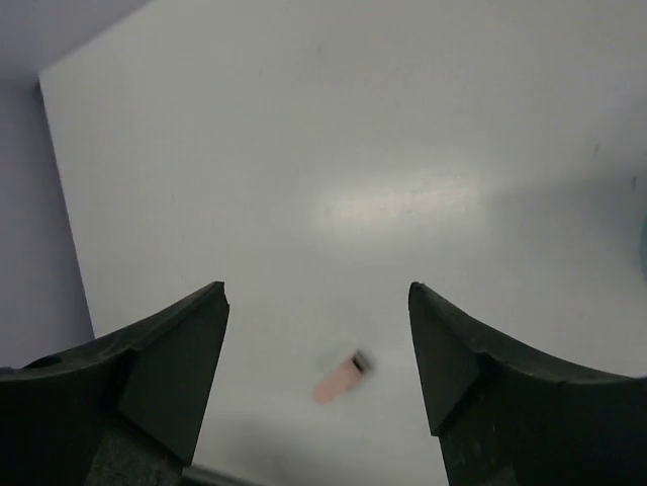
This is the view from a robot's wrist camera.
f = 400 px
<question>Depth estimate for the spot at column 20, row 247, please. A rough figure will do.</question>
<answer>72 centimetres</answer>
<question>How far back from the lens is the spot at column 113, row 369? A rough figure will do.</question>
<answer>7 centimetres</answer>
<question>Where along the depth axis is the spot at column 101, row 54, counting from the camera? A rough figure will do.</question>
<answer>61 centimetres</answer>
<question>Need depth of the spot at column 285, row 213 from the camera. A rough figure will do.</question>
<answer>47 centimetres</answer>
